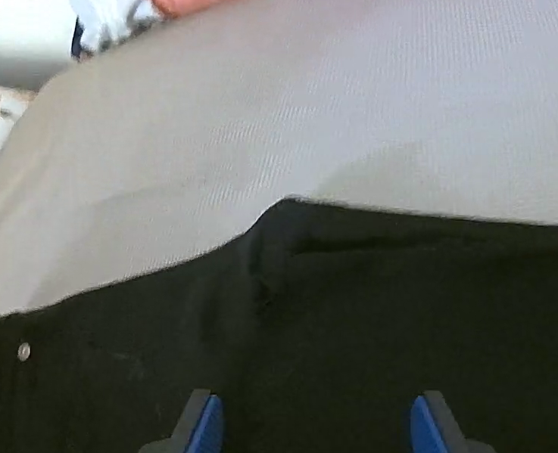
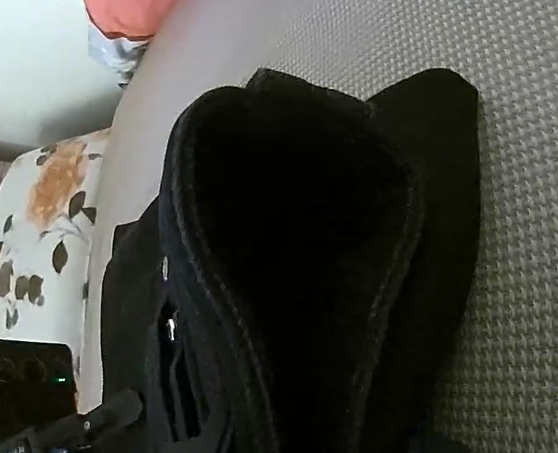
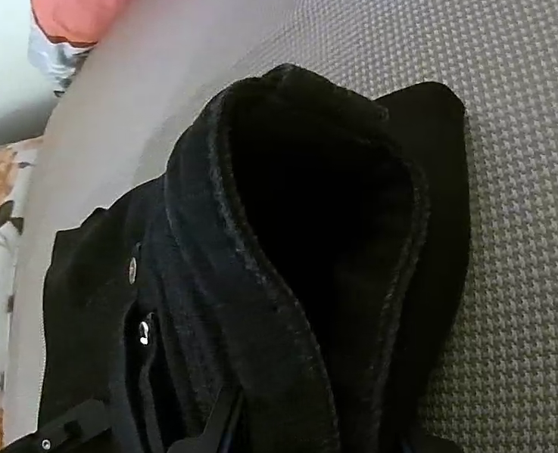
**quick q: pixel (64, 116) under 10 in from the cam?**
no

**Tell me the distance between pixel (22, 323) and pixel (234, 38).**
19.8 in

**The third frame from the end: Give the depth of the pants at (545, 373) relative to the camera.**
6.4 in

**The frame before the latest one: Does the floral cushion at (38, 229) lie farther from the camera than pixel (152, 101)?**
yes

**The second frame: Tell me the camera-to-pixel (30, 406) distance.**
11.4 in

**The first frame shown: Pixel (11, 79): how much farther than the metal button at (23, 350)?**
18.6 in

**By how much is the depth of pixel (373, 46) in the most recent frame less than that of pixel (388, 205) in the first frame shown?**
3.6 in

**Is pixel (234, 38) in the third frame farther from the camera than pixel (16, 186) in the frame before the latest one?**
no

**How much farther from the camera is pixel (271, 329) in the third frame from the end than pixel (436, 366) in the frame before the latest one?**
5.0 in

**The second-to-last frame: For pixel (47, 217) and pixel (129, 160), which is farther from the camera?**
pixel (47, 217)

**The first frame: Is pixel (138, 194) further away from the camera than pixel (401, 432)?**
yes

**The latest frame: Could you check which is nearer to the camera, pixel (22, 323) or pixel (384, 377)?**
pixel (384, 377)

